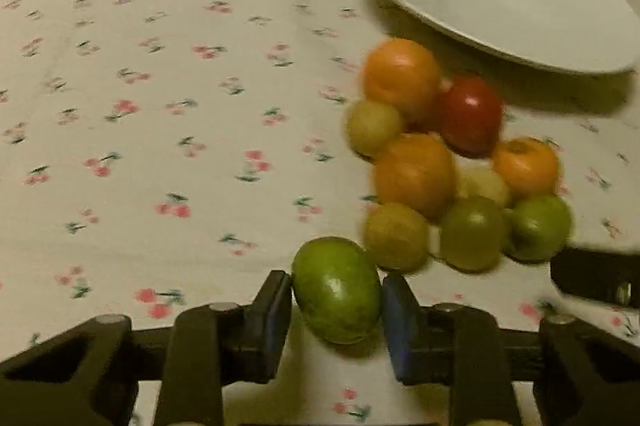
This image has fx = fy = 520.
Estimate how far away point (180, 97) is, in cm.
25.6
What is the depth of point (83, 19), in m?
0.293
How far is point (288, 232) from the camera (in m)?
0.208
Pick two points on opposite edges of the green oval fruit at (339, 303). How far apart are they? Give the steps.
True span ≈ 3.4 cm
Edge pixels: (329, 237), (346, 346)
Span in the image = √((346 - 329)² + (346 - 237)²) = 110 px
